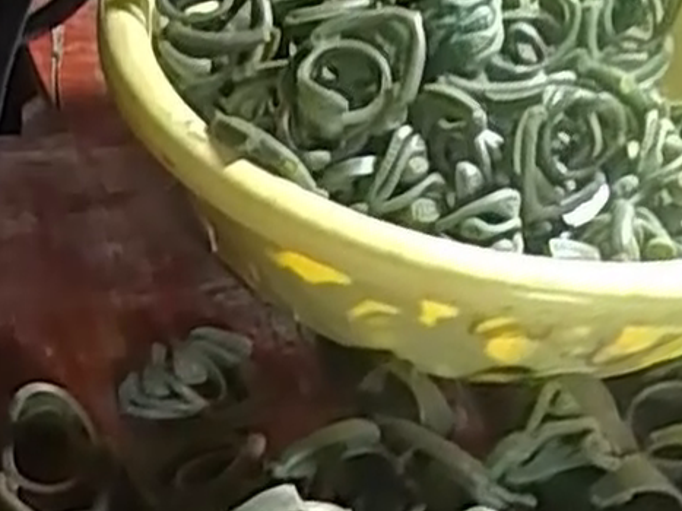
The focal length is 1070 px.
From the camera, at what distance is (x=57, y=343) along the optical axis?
297mm

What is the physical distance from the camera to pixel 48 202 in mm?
354

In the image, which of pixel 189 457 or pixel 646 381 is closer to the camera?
pixel 189 457

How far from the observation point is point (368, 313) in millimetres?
280

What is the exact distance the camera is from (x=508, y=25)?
319 millimetres

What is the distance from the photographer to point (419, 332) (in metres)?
0.279

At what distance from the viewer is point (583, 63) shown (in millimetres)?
331

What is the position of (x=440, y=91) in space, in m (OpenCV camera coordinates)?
(0.025, -0.044, 0.294)

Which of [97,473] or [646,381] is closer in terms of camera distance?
[97,473]

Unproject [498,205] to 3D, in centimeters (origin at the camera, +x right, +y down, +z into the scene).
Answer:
(3.9, -1.3, 28.1)

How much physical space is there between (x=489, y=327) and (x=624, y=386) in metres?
0.063

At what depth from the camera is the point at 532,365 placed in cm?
28.8

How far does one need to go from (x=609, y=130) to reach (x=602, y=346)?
6.1 centimetres

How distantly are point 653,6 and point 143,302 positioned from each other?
18.4 centimetres

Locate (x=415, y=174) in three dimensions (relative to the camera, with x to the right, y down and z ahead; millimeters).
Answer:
(19, -21, 287)

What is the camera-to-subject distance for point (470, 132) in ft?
0.953

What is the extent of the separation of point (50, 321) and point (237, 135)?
0.091 m

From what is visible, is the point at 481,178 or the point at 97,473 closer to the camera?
the point at 97,473

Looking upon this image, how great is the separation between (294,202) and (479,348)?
6.7cm

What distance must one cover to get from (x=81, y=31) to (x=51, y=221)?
0.184 metres

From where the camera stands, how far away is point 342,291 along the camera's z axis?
0.898 feet
